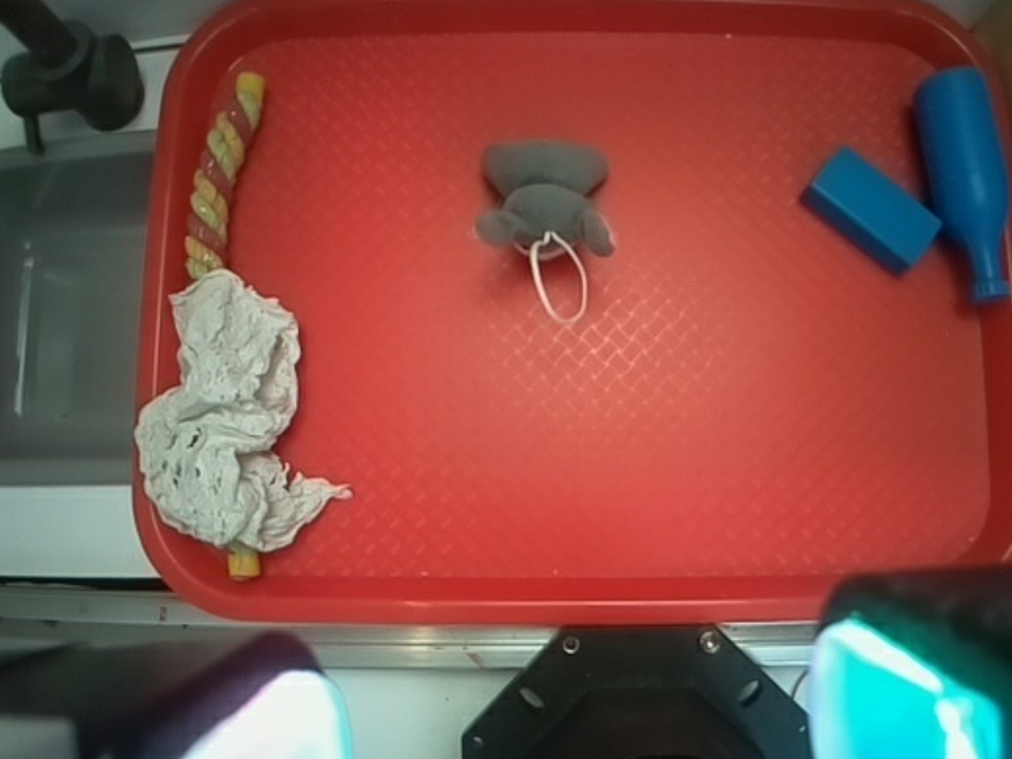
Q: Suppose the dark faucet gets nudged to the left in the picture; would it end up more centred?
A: no
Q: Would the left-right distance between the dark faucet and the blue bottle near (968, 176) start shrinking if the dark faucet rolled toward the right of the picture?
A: yes
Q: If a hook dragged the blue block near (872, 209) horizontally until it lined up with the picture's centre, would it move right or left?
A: left
